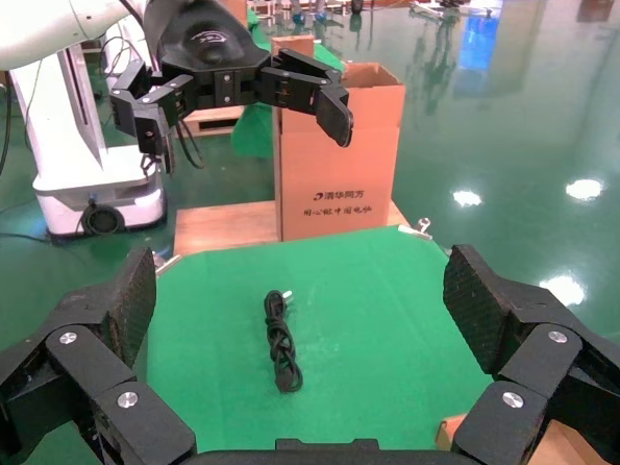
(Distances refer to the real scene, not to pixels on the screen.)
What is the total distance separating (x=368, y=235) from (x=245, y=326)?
372 millimetres

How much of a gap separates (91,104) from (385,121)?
4.680 ft

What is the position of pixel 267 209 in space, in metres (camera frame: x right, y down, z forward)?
(-0.230, -0.123, 2.395)

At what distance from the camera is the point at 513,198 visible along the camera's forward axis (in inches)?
90.92

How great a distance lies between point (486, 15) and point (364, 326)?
540.6cm

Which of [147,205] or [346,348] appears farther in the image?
[147,205]

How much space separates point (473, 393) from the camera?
66.9cm

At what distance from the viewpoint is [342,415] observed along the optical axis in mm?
634

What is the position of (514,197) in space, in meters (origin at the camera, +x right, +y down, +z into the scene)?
(1.000, -0.171, 2.322)

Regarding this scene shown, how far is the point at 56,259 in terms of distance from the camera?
2.042 meters

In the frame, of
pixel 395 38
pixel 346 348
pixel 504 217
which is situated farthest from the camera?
pixel 395 38

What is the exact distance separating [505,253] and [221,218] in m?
1.326

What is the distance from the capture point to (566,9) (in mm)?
5562

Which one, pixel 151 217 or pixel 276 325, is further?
pixel 151 217

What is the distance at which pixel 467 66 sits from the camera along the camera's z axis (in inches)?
165.37

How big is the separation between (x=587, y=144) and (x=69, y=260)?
9.648 feet

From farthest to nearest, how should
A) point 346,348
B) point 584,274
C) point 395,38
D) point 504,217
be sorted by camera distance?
point 395,38, point 504,217, point 584,274, point 346,348

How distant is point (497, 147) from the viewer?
9.169ft

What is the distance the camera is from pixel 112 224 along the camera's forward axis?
7.234ft

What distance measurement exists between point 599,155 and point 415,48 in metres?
2.535

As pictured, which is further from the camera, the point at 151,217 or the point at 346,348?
the point at 151,217

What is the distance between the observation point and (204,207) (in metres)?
2.425

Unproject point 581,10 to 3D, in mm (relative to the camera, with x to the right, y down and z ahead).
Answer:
(3115, -2549, 5483)
